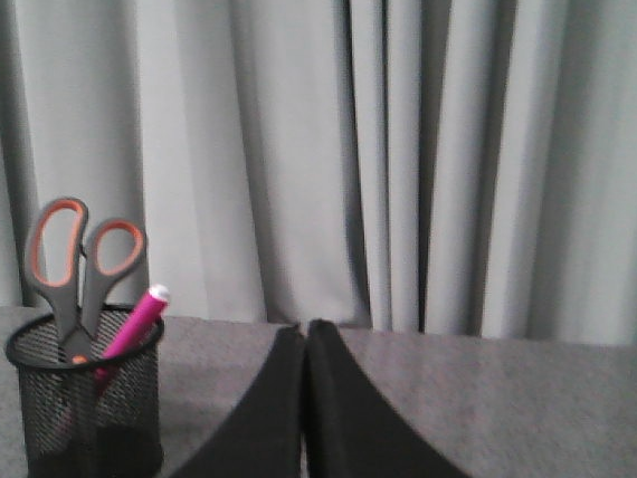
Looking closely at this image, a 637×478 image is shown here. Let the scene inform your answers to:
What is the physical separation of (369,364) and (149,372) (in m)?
0.231

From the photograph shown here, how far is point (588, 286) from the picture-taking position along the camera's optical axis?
56.9 centimetres

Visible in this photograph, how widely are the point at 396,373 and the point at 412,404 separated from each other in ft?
0.161

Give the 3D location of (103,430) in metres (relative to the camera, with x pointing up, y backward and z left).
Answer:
(-0.110, -0.320, 0.124)

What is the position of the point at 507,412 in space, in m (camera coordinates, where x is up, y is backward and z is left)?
(-0.135, -0.440, -0.148)

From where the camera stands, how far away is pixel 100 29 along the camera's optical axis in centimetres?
55.0

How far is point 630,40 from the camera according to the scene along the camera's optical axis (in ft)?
1.632

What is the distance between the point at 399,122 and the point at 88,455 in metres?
0.376

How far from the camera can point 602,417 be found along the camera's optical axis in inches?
17.18

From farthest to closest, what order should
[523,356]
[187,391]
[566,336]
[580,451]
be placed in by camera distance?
[566,336], [523,356], [187,391], [580,451]

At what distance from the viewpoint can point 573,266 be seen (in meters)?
0.573

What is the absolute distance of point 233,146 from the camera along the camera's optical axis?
0.561m

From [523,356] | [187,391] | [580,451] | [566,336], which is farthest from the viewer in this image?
[566,336]

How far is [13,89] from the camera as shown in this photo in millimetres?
594

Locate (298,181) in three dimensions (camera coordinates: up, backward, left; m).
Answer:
(0.061, -0.580, 0.021)

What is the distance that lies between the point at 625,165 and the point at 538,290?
0.151 metres

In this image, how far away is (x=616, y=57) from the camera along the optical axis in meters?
0.506

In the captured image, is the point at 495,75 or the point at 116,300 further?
the point at 116,300

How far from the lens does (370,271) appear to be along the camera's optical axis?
0.580 meters

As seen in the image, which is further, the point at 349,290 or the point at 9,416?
the point at 349,290

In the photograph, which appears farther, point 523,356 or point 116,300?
point 116,300

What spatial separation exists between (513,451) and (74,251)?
33.2 cm

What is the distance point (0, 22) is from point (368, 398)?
25.67 inches
